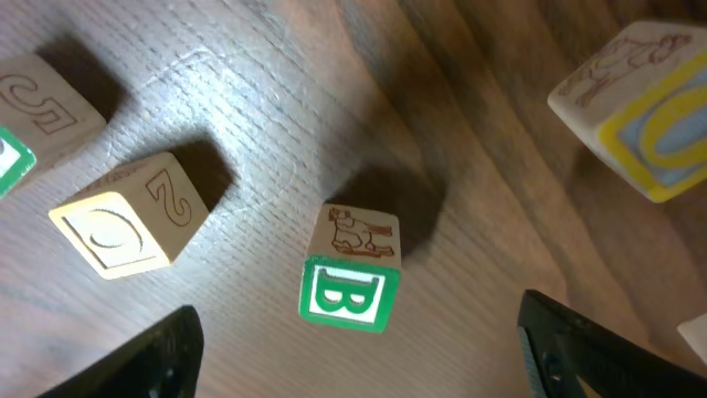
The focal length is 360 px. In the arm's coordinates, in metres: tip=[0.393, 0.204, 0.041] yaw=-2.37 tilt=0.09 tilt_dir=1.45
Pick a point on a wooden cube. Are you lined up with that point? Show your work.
Wooden cube: at (630, 101)
Going straight down, the gripper lands at: (354, 280)
Error right in the picture ≈ 0.061 m
Error up in the picture ≈ 0.057 m
Picture right, in the arm's axes = (cos(yaw), sin(yaw)) = (cos(-2.37), sin(-2.37)) = (-0.717, -0.697)
Picture up, in the arm's axes = (-sin(yaw), cos(yaw)) = (0.697, -0.717)
Move = error right × picture right + error up × picture up = 0.061 × (-0.717, -0.697) + 0.057 × (0.697, -0.717) = (-0.004, -0.083) m
Target = tip + move = (0.393, 0.204) + (-0.004, -0.083) = (0.389, 0.121) m
Distance to move = √((-0.004)² + (-0.083)²) = 0.083 m
Lined up (within 0.02 m)? 0.083 ≥ 0.02, so no
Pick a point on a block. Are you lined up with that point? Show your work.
Block: at (130, 219)
Going straight down, the gripper lands at: (354, 280)
Error right in the picture ≈ -0.070 m
Error up in the picture ≈ 0.017 m
Picture right, in the arm's axes = (cos(yaw), sin(yaw)) = (cos(-2.37), sin(-2.37)) = (-0.717, -0.697)
Picture up, in the arm's axes = (-sin(yaw), cos(yaw)) = (0.697, -0.717)
Move = error right × picture right + error up × picture up = -0.070 × (-0.717, -0.697) + 0.017 × (0.697, -0.717) = (0.062, 0.037) m
Target = tip + move = (0.393, 0.204) + (0.062, 0.037) = (0.455, 0.241) m
Distance to move = √(0.062² + 0.037²) = 0.072 m
Lined up (within 0.02 m)? 0.072 ≥ 0.02, so no
